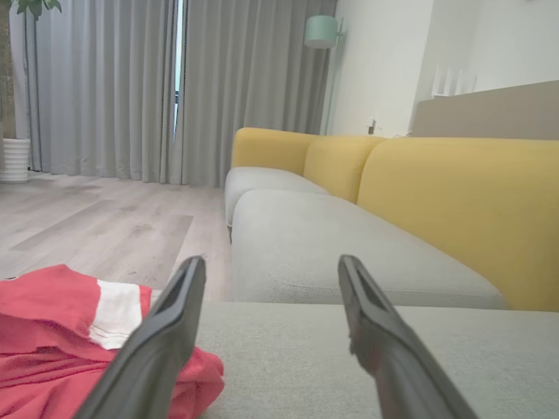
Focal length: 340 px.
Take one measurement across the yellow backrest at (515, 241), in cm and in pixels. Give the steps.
Real span: about 39.8 cm
Edges: (506, 298), (532, 140)
Apparent span = sqrt((532 - 506)^2 + (298 - 140)^2) = 160 px
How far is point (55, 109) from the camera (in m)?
3.215
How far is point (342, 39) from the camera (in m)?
3.058
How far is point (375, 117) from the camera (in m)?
2.287
